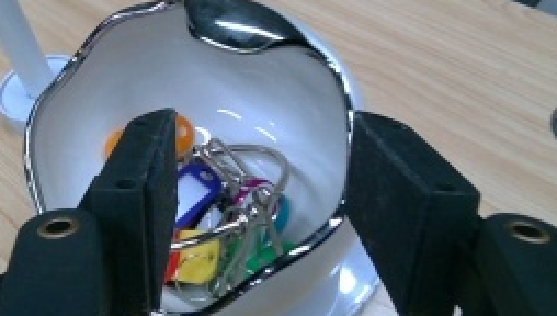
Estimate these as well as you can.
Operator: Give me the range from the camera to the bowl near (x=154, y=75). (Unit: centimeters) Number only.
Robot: 22.4
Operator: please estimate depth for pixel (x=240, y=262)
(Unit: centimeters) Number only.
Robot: 18.6
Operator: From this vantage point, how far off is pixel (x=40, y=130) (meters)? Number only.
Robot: 0.181
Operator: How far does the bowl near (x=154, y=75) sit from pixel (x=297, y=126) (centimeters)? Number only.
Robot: 7.3
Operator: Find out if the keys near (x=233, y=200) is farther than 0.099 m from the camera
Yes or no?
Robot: yes
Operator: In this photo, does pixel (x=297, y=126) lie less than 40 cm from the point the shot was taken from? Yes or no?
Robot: yes
